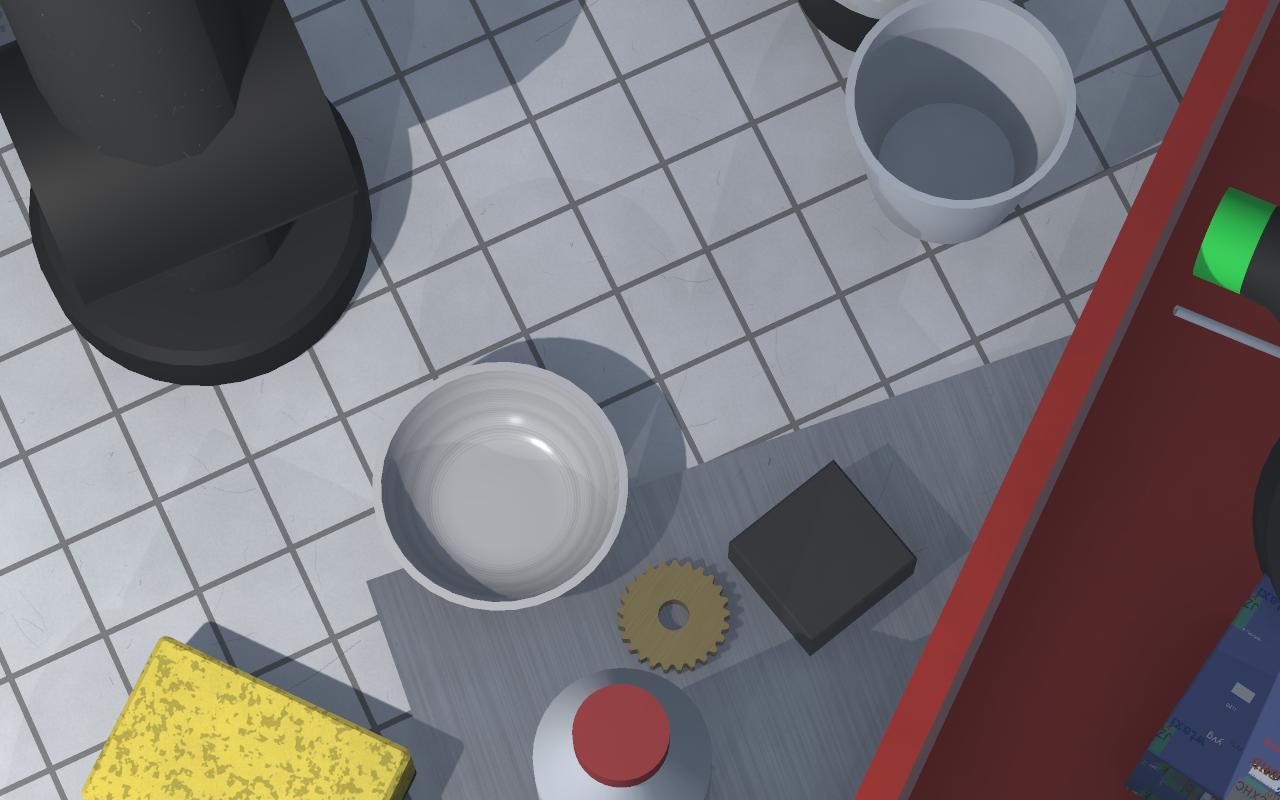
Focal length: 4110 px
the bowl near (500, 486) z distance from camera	1.42 meters
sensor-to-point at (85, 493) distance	1.42 meters
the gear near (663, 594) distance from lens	1.40 meters
